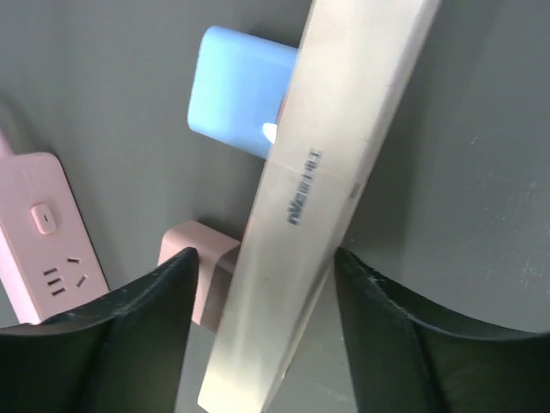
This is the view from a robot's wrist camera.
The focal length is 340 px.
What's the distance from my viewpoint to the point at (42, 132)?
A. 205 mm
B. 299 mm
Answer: A.
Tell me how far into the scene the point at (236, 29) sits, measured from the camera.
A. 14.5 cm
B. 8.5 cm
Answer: A.
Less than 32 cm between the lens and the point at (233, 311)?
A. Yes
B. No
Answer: A.
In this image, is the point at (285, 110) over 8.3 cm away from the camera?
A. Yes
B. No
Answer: A.
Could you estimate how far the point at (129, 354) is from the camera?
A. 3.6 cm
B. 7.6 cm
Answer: B.
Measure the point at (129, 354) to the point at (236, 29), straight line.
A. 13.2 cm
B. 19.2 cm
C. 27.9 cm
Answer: A.
